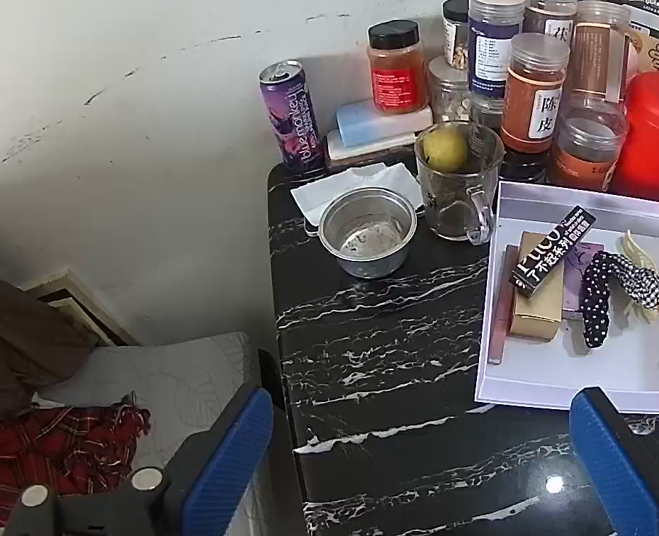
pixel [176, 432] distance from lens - 69.6 centimeters.
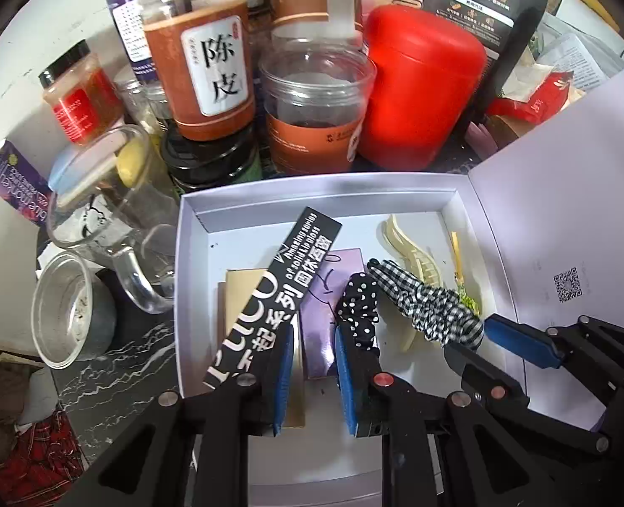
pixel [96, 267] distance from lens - 18.3 centimeters.
